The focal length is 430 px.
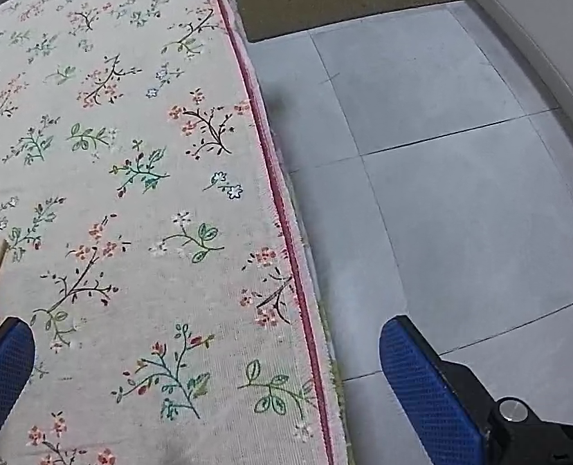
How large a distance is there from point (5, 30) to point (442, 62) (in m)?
0.667

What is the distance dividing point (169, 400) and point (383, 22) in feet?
2.509

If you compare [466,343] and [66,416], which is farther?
[466,343]

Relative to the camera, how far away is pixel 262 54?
73.5 cm

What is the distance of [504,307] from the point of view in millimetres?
483

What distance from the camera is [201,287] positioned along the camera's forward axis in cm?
20.7

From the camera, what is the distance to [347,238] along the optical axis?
1.823ft

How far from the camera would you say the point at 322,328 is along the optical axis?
0.646ft

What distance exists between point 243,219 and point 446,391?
0.154 meters

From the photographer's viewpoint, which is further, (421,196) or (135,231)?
(421,196)

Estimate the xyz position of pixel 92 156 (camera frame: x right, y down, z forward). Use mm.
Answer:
(-129, -51, 263)

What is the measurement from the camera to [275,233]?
216mm

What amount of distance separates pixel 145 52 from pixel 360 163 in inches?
14.71

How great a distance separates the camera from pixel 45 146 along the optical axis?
10.83 inches

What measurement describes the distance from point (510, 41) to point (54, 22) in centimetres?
75.6

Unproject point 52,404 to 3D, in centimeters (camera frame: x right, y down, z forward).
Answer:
(-11.9, 9.4, 18.7)

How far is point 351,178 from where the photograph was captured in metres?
0.593

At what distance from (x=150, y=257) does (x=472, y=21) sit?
0.778 meters

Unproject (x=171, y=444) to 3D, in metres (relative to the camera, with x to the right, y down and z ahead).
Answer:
(-0.048, 0.098, 0.173)

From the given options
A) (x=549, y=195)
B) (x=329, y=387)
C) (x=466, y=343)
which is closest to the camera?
(x=329, y=387)

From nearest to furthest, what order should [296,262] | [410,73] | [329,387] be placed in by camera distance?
[329,387] < [296,262] < [410,73]

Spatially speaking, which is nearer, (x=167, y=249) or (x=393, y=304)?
(x=167, y=249)

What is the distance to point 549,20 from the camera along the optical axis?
48.4cm
